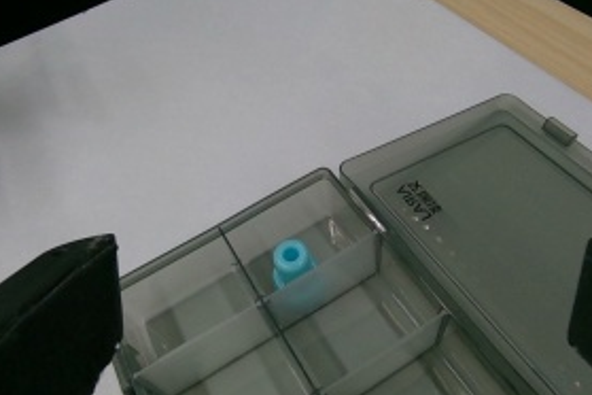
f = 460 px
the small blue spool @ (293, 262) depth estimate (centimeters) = 22.1
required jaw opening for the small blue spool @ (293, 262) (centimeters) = 1.8
